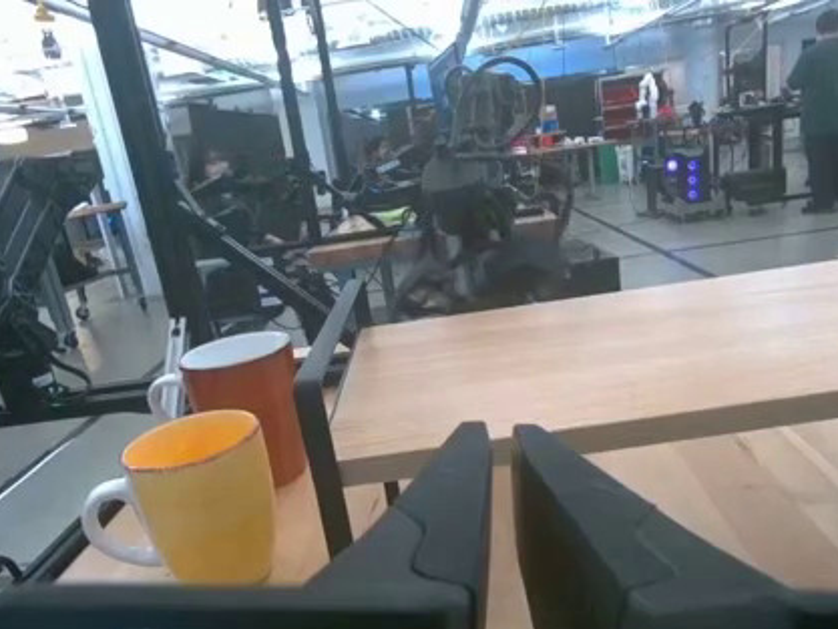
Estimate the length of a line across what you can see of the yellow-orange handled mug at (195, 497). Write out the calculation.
Physical size ≈ 11.4 cm
Edge pixels: (89, 497), (272, 497)
Apparent size = 272 − 89 = 183 px
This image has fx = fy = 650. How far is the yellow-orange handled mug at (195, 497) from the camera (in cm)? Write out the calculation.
Distance from the camera = focal length × physical size ÷ apparent size = 650 × 11.4 ÷ 183 = 40.5 cm
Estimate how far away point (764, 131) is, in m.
3.978
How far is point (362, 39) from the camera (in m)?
3.611
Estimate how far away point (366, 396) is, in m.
0.310
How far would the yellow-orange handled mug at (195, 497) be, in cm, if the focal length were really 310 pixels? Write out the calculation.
Distance from the camera = focal length × physical size ÷ apparent size = 310 × 11.4 ÷ 183 = 19.3 cm
